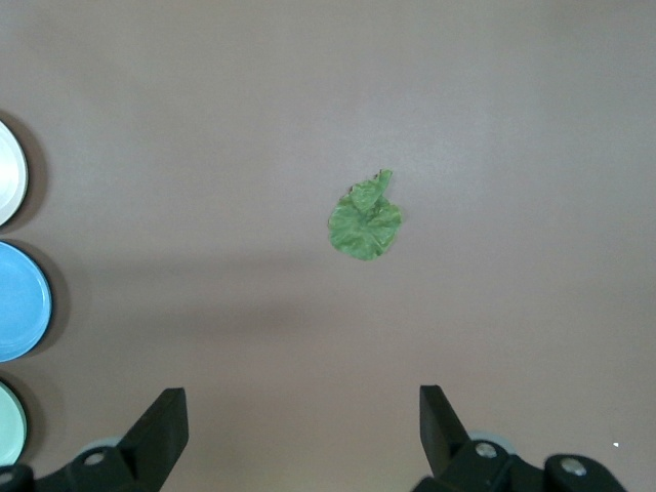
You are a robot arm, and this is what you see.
I'd like the real length of the leaf @ column 363, row 222, please.
a. 40.2 inches
b. 5.7 inches
c. 10.9 inches
d. 20.9 inches
b.

The leaf @ column 363, row 222 — how wide is it in reality?
a. 7.2 inches
b. 4.0 inches
b.

How far away does the leaf @ column 363, row 222 sit from the point where this was shot?
a. 24.3 inches
b. 132.6 inches
c. 42.8 inches
d. 75.3 inches
a.

What's the distance from my viewpoint to the blue plate @ column 26, row 299?
a. 13.5 inches
b. 24.9 inches
b.

How far are the blue plate @ column 26, row 299 and the leaf @ column 363, row 222 from each other?
a. 34.5 inches
b. 21.8 inches
b.

